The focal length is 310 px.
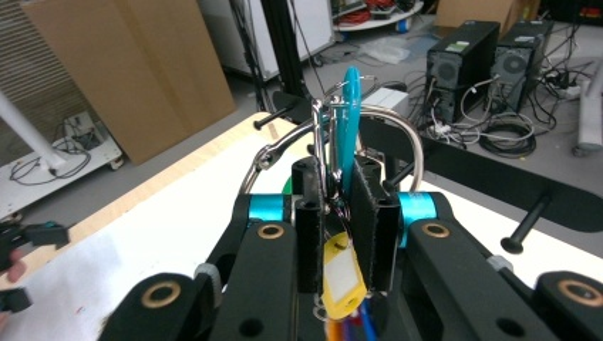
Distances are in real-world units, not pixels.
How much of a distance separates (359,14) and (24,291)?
9.441ft

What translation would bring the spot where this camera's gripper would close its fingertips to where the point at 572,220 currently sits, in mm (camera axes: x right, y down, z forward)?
(124, 18, 38)

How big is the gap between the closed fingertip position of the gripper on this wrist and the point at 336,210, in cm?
0.9

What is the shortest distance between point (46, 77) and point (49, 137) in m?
0.411

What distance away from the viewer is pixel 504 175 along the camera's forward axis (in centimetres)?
16.5

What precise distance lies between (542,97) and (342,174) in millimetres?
1945

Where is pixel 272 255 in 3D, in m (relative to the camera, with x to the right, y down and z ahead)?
(-0.006, 0.017, 0.062)

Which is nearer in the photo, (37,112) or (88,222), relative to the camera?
(88,222)

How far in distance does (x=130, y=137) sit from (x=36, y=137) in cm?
49.3

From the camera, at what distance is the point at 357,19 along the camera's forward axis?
2.657 m

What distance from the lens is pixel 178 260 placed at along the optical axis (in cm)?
40.9

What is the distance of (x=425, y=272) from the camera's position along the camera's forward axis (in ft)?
0.204

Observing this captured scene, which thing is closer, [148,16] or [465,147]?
[465,147]

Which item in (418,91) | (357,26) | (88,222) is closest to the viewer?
(88,222)

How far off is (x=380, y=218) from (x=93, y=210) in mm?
1889

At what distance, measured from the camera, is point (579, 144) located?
47.64 inches

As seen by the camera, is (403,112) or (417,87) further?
(417,87)

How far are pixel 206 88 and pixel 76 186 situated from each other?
0.958m

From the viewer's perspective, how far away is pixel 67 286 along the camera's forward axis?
415 millimetres

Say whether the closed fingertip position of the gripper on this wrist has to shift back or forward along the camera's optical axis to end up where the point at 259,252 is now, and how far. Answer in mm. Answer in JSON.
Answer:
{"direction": "back", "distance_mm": 49}

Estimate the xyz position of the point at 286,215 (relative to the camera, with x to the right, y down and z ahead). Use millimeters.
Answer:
(-4, 12, 85)

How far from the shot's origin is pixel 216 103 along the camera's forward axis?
198.8 cm

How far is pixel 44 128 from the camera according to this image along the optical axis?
2.155 metres

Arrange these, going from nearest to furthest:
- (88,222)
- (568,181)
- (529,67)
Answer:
(88,222) < (568,181) < (529,67)

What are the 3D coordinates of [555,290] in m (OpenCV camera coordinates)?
(0.044, 0.021, 0.053)

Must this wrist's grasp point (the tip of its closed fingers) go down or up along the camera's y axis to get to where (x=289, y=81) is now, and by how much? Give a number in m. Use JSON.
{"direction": "up", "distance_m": 0.413}

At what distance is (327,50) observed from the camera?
8.772ft
